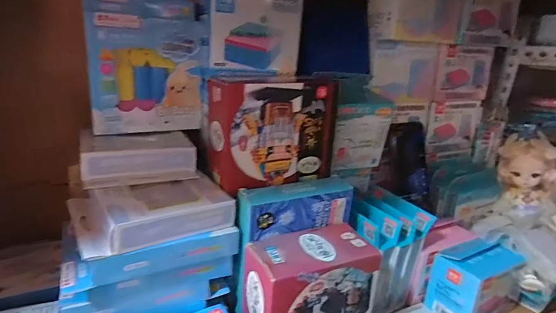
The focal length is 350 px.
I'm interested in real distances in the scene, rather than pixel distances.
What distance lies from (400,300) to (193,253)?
0.33 meters

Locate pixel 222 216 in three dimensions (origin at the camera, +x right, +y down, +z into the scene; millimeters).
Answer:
(-63, 68, 396)

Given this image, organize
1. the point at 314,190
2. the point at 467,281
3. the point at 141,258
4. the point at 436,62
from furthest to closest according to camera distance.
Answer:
the point at 436,62 > the point at 467,281 > the point at 314,190 > the point at 141,258

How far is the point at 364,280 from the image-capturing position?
41.3 centimetres

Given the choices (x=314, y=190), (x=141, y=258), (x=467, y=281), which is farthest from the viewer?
(x=467, y=281)

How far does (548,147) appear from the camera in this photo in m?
0.59

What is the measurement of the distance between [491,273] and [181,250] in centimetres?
48.6

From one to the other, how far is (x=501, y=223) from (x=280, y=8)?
1.535 ft

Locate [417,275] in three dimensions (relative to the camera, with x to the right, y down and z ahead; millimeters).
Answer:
(204, 176, 533)

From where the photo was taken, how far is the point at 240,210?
0.41 metres

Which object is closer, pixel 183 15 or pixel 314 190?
pixel 314 190

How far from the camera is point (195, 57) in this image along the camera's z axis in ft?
1.65

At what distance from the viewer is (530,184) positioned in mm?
612

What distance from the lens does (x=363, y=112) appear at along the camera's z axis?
1.660 feet

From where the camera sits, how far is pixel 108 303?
0.37m

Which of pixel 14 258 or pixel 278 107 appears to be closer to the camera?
pixel 278 107

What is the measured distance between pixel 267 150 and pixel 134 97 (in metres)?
0.20

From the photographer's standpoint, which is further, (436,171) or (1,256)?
(436,171)

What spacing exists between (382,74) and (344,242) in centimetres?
29.1

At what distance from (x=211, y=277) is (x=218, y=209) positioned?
0.09 metres

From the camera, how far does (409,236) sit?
492 mm

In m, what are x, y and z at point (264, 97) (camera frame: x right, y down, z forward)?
(-0.016, -0.069, 0.411)

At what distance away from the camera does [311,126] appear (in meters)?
0.45
